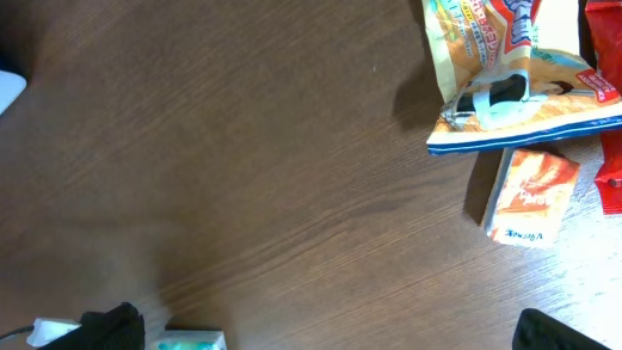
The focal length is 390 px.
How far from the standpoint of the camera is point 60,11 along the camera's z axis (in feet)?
1.235

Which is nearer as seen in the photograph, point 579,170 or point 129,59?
point 579,170

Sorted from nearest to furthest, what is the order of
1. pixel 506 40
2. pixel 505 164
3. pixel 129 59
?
1. pixel 506 40
2. pixel 505 164
3. pixel 129 59

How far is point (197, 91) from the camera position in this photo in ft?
1.189

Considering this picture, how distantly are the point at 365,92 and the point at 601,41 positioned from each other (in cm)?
17.7

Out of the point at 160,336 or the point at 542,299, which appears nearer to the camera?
the point at 542,299

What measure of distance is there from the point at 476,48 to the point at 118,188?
355 mm

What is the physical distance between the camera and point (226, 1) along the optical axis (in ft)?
1.123

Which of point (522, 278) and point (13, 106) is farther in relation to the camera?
point (13, 106)

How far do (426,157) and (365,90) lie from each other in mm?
78

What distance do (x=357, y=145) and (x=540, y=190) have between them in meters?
0.151

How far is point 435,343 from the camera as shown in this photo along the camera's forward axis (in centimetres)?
36.3

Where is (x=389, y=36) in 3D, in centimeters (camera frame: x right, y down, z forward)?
(6.6, -11.4, 32.0)

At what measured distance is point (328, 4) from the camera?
325 mm

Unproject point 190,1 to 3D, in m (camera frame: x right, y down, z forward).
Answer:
(-0.106, -0.152, 0.349)

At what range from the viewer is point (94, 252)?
0.421 m

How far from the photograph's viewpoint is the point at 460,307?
0.352 meters

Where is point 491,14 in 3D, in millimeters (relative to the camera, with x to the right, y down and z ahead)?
(131, -116, 276)

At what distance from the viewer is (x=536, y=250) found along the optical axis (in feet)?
1.077

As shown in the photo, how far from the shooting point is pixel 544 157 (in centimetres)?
29.0

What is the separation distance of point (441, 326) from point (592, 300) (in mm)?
134

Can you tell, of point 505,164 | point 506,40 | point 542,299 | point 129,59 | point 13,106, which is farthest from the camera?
point 13,106

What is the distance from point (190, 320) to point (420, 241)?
25.6cm
